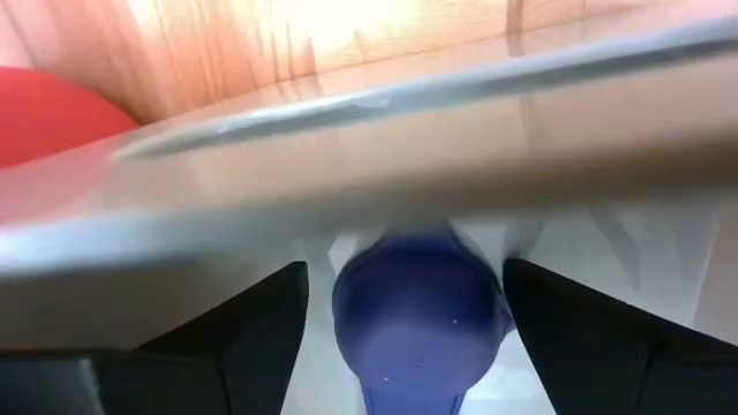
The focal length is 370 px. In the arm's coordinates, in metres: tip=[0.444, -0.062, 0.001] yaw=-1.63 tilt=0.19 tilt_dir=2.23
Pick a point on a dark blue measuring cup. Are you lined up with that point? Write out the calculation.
Dark blue measuring cup: at (418, 317)
Going straight down, the gripper lands at: (406, 276)
Offset right in the image ≈ 0.004 m
Offset up in the image ≈ 0.002 m
Image right, in the arm's axes = (cos(yaw), sin(yaw)) = (cos(-1.63), sin(-1.63)) = (-0.059, -0.998)
Image up, in the arm's axes = (-sin(yaw), cos(yaw)) = (0.998, -0.059)
Move = offset right × image right + offset up × image up = 0.004 × (-0.059, -0.998) + 0.002 × (0.998, -0.059) = (0.002, -0.004) m
New position = tip + move = (0.444, -0.062) + (0.002, -0.004) = (0.446, -0.066) m
Distance to move = √(0.002² + (-0.004)²) = 0.004 m
Lined up (within 0.02 m)? 0.004 < 0.02, so yes
